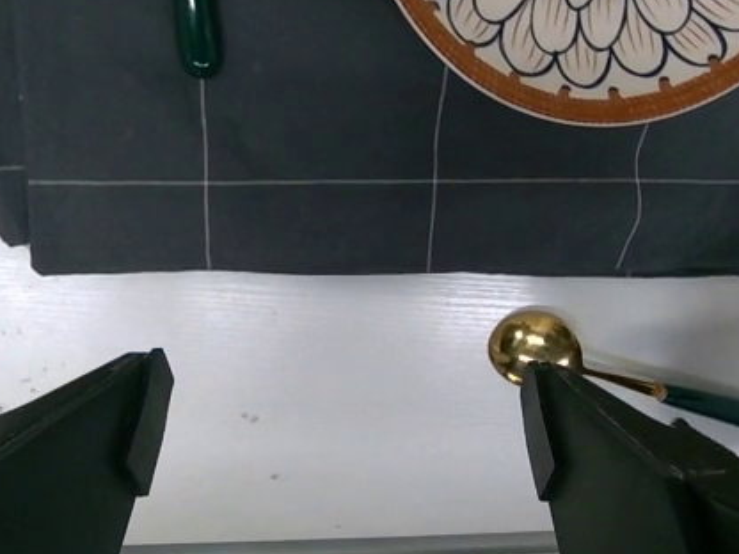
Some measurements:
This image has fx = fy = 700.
Prompt: depth from camera for the point at (309, 322)
Use inches.
Response: 13

Prompt: What's the as-the-crow-flies distance from the point at (297, 29) to the point at (413, 451)? Use inches.
Response: 9

Prompt: How far into the scene is the point at (286, 503), counting from the camera? Use inches.
Response: 15

Prompt: Give me the direct distance from the point at (656, 36) to the point at (309, 322). Use inches.
Response: 8

Prompt: Would you say the point at (413, 451) is behind the point at (235, 162), depth-wise, from the camera's view? (yes/no)
Response: Yes.

Prompt: Say how far the point at (551, 68) is from the point at (286, 503). Use inches.
Response: 10

Prompt: Camera-to-point at (297, 29) range? Use inches.
Response: 11

Prompt: camera to the point at (551, 68) distance pls
Use inches.
Response: 11

